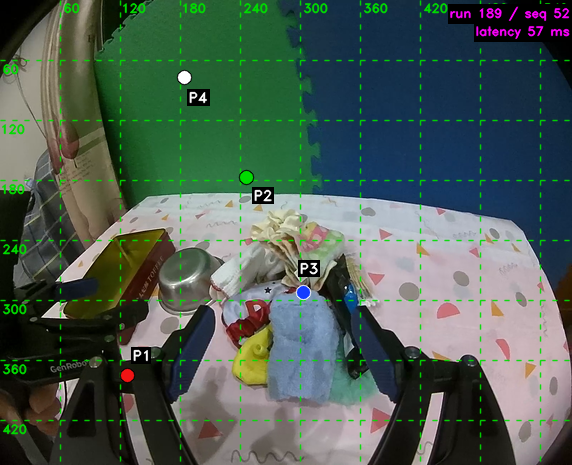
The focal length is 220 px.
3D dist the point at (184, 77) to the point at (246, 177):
33.4 cm.
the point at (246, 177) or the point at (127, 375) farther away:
The point at (246, 177).
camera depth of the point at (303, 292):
22.1 cm.
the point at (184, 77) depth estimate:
39.9 cm.
